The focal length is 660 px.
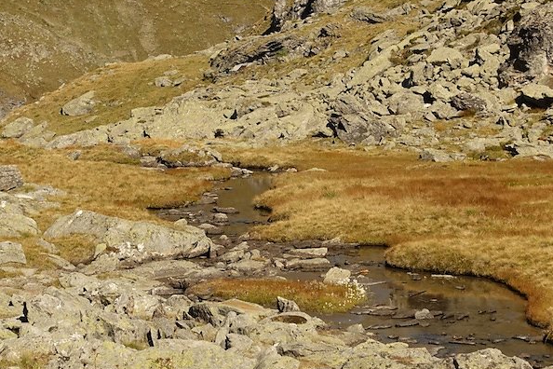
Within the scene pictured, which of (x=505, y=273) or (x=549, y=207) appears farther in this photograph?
(x=549, y=207)

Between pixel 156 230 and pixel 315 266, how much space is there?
11.0m

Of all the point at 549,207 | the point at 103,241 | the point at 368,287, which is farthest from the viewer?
the point at 549,207

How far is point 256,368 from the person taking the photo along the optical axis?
65.5 feet

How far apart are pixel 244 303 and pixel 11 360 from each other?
1407 cm

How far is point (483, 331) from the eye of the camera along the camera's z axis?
28.7 meters

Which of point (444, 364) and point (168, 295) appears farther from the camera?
point (168, 295)

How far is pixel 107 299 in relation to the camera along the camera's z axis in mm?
28401

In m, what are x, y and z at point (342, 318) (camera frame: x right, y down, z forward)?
(3.10, 6.35, 31.05)

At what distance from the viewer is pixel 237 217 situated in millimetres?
56686

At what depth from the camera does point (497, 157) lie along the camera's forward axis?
8072 centimetres

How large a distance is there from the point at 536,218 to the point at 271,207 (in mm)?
22283

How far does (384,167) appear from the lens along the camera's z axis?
256 ft

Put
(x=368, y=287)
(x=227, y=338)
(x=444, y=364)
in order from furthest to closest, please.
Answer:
(x=368, y=287)
(x=227, y=338)
(x=444, y=364)

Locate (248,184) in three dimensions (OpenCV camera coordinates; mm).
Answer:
(-3252, 90, 74851)

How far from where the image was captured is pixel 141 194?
65.2 m

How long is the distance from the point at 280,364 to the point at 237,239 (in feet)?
95.1

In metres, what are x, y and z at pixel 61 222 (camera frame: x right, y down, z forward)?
(-14.93, 2.63, 45.18)

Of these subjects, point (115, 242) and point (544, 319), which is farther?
point (115, 242)

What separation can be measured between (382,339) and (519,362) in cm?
904

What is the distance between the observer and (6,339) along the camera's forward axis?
1904 centimetres

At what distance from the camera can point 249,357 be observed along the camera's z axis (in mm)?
21082

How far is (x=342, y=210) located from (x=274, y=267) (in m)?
14.9
